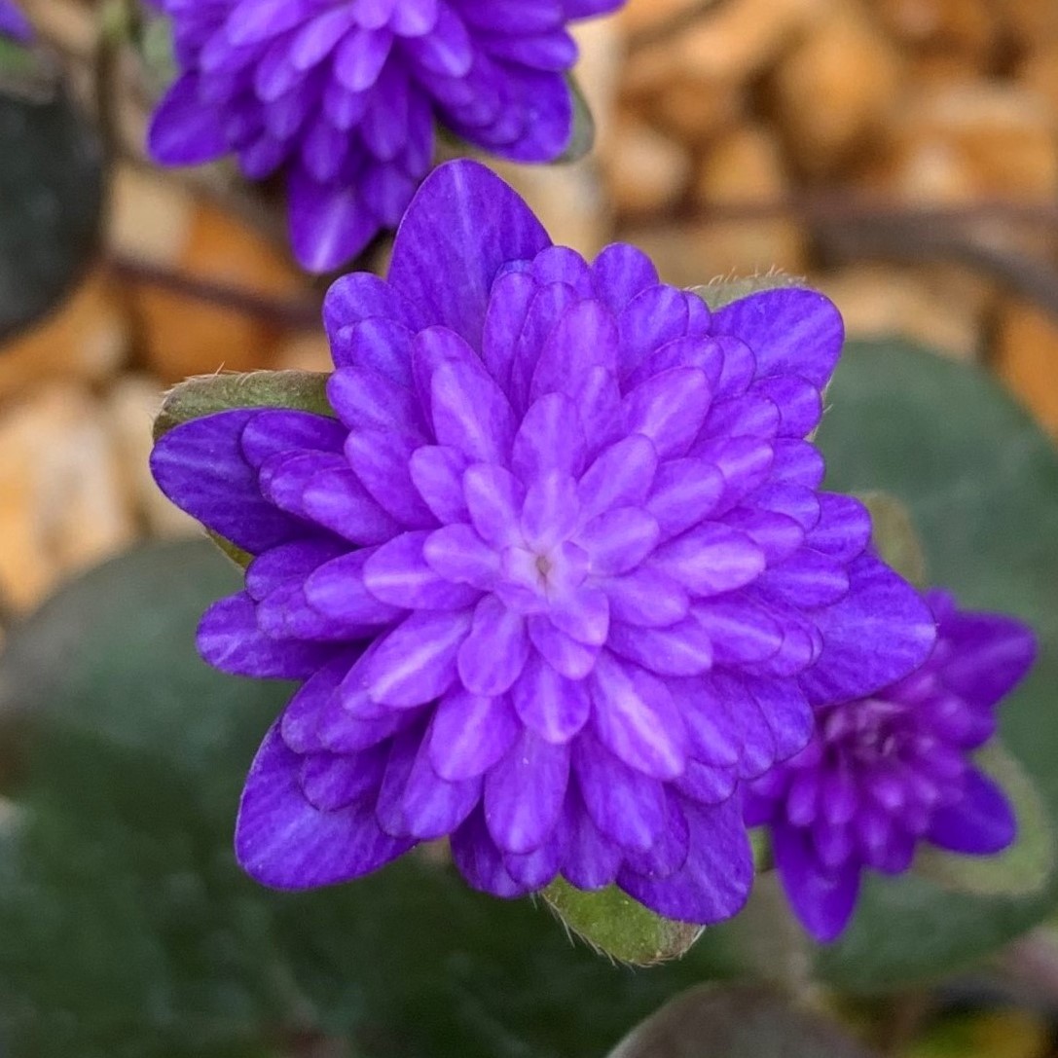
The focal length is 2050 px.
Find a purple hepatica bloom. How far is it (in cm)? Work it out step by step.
Pixel: (538, 564)
Endpoints: (470, 882), (618, 246)
Size in the image = √((618 - 470)² + (882 - 246)²) = 653 px
True size ≈ 2.4 cm
Distance = focal length · true size / size in the image = 2050 · 2.4 / 653 = 7.5 cm
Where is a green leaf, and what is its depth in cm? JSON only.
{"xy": [241, 396], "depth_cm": 8.1}
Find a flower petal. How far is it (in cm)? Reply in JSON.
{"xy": [461, 243], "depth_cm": 8.1}
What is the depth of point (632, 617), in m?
0.076
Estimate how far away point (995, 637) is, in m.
0.100
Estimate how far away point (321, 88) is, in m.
0.094
